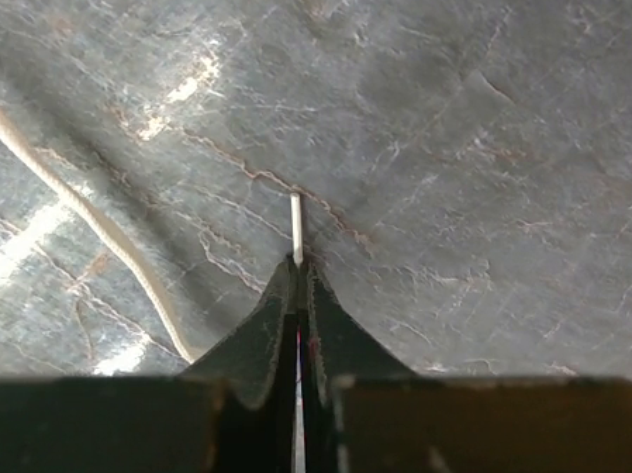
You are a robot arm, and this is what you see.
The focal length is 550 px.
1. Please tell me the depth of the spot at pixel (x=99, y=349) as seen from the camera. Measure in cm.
17.3
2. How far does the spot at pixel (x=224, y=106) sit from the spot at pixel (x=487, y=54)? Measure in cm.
5.8
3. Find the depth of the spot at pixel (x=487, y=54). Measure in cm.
11.4
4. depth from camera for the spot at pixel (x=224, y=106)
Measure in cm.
12.1
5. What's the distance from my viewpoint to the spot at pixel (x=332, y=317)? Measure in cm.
10.3
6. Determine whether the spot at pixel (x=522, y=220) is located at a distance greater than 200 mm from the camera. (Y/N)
N
